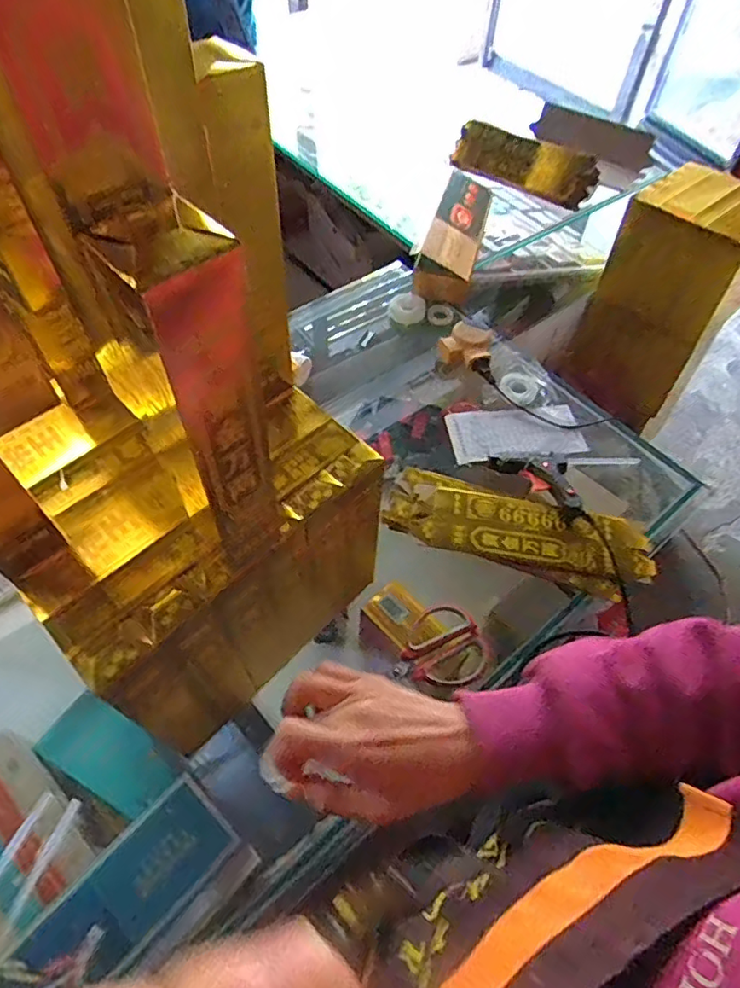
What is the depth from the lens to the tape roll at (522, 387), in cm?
82.7
